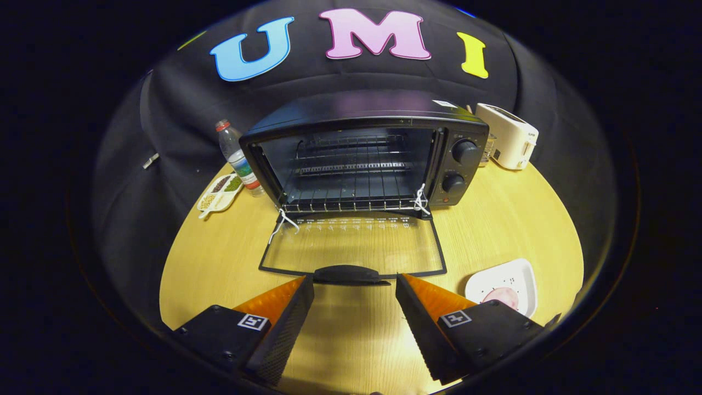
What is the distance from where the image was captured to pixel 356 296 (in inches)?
9.11

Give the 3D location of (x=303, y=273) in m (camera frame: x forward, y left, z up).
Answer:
(0.263, 0.085, -0.127)

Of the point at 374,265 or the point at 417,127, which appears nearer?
the point at 417,127

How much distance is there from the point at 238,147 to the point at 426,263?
0.41m

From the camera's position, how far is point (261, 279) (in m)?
0.26

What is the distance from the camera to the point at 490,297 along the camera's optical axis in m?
0.18

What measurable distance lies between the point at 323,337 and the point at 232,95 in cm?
80.0

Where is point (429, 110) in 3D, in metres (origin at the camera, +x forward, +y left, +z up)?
(0.188, -0.094, 0.139)

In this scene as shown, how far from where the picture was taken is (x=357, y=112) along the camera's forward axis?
7.39 inches

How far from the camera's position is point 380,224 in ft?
1.01

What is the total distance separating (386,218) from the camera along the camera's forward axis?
0.31 m

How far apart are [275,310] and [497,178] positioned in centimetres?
52.1

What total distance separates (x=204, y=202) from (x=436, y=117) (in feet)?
1.98

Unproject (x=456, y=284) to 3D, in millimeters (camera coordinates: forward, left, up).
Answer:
(222, -156, -142)

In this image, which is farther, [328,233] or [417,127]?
[328,233]

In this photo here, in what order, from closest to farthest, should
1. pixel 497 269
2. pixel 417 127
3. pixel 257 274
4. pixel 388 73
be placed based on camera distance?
pixel 417 127 → pixel 497 269 → pixel 257 274 → pixel 388 73

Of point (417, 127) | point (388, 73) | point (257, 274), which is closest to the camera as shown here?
point (417, 127)

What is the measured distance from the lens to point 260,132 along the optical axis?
182mm

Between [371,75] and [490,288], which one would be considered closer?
[490,288]

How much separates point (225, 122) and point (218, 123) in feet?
0.05

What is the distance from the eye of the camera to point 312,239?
30.3 cm

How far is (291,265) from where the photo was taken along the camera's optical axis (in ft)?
0.90

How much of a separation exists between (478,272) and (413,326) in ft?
0.69
